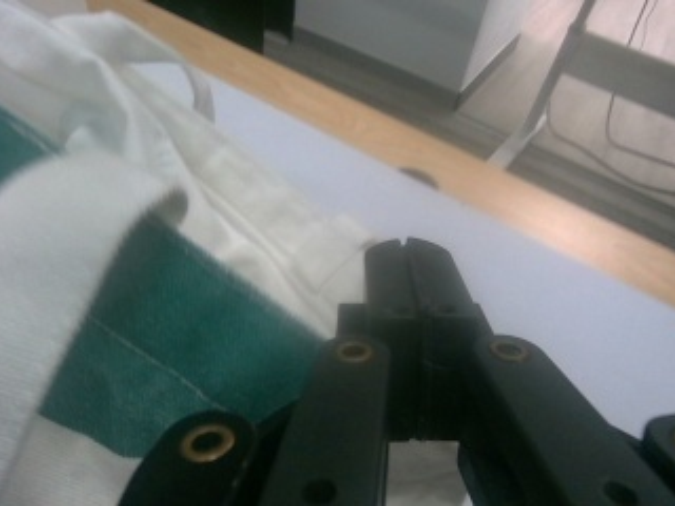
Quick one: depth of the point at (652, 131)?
182.1 cm
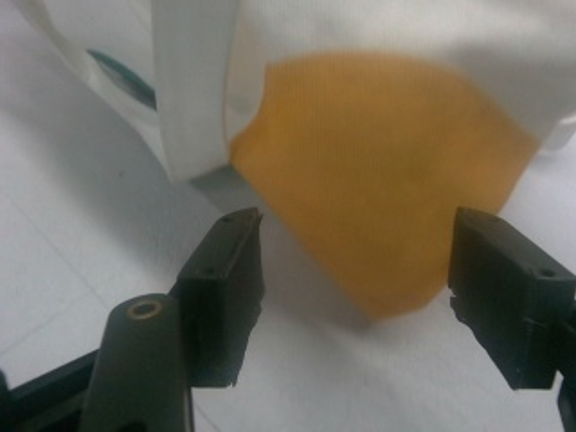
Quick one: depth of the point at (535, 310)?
6.6 cm
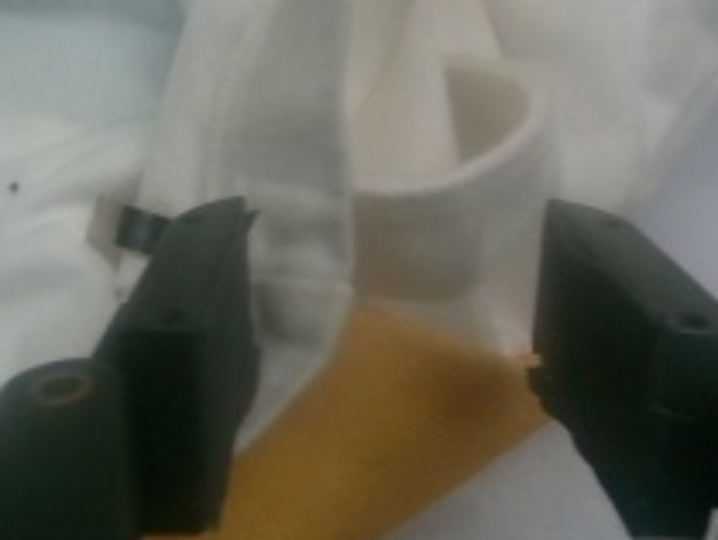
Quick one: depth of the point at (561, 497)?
15.4 cm
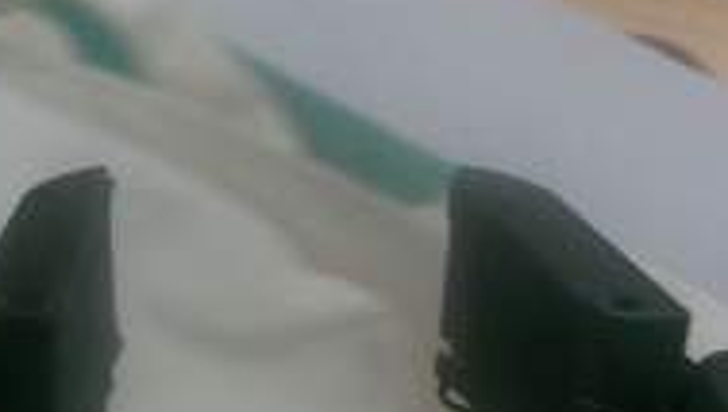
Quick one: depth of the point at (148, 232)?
22.2 cm
